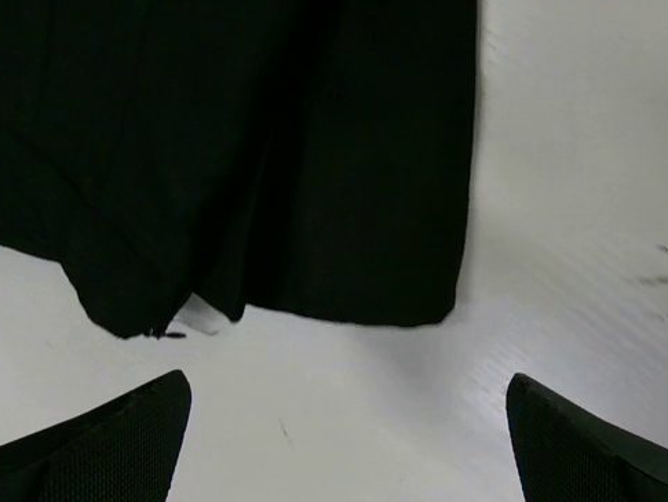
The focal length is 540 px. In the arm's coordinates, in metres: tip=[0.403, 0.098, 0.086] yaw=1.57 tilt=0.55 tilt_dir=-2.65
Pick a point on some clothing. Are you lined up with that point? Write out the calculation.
Clothing: pixel (234, 146)
Where the gripper would land: (399, 304)
Offset right in the picture ≈ -0.062 m
Offset up in the picture ≈ 0.057 m
Picture right, in the arm's axes = (cos(yaw), sin(yaw)) = (cos(1.57), sin(1.57)) = (0.001, 1.000)
Picture up, in the arm's axes = (-sin(yaw), cos(yaw)) = (-1.000, 0.001)
Move = offset right * picture right + offset up * picture up = -0.062 * (0.001, 1.000) + 0.057 * (-1.000, 0.001) = (-0.057, -0.062) m
New position = tip + move = (0.403, 0.098) + (-0.057, -0.062) = (0.346, 0.036) m
Distance to move = sqrt((-0.057)^2 + (-0.062)^2) = 0.084 m
Lined up (within 0.02 m)? 0.084 >= 0.02, so no
